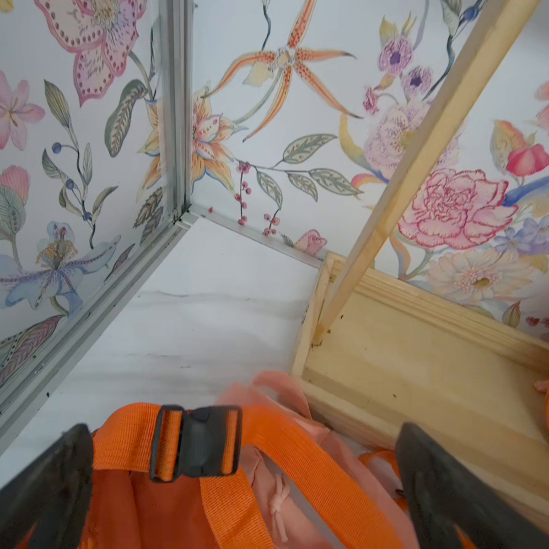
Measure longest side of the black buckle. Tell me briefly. Roughly 2.4 inches.
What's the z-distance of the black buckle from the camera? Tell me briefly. It's roughly 8.2 inches from the lens.
